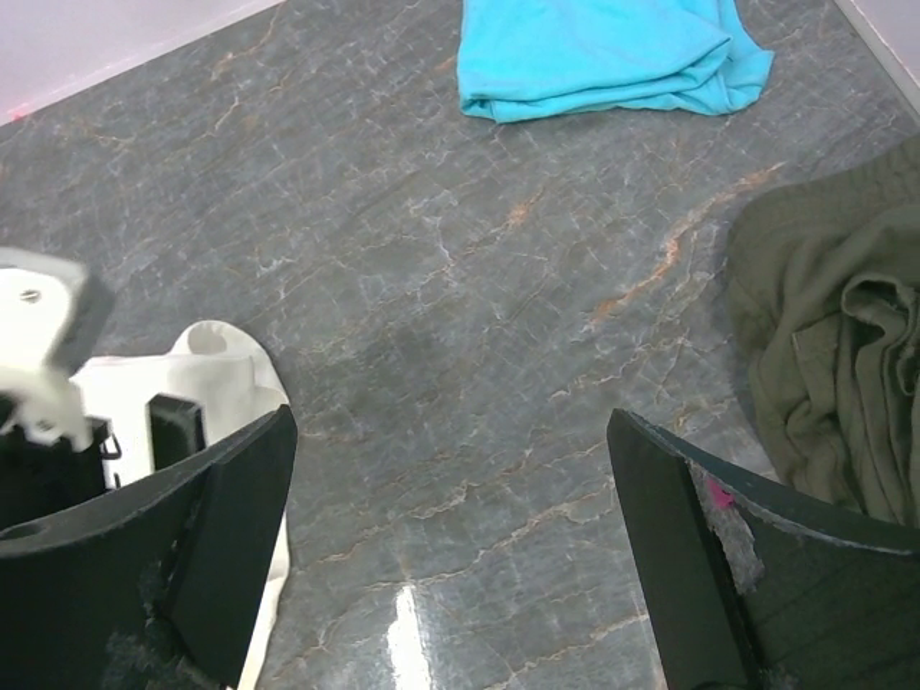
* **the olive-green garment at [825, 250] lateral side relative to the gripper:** Right
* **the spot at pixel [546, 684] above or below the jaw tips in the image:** Below
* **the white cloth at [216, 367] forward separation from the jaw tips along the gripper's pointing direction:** 16.1 centimetres
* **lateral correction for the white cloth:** Left
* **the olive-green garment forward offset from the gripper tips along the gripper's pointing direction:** 14.9 centimetres
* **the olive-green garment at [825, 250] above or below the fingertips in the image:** Above
